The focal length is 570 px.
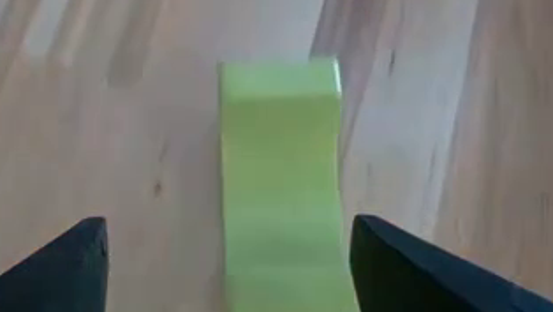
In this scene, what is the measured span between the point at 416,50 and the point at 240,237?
0.255 ft

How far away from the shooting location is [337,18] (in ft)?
0.577

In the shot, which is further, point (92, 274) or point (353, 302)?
point (353, 302)

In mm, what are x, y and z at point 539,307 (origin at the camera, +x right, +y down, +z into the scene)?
(31, 18, 75)

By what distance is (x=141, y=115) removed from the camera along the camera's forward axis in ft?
0.533

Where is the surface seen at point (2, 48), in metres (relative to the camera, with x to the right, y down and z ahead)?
(-0.085, -0.034, 0.166)

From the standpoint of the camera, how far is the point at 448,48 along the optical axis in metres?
0.175

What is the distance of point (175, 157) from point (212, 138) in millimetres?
12

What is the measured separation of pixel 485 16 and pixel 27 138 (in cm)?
13.9

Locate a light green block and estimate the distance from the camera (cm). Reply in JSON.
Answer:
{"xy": [282, 184], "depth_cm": 14.5}

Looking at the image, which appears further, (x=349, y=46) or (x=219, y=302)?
(x=349, y=46)

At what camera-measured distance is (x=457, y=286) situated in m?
0.080

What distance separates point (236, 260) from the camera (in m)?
0.138

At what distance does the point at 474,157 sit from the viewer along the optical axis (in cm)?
16.5

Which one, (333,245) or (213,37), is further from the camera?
(213,37)

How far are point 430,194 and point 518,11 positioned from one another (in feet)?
0.208

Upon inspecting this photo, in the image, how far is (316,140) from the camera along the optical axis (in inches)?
5.65

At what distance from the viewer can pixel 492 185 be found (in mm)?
163
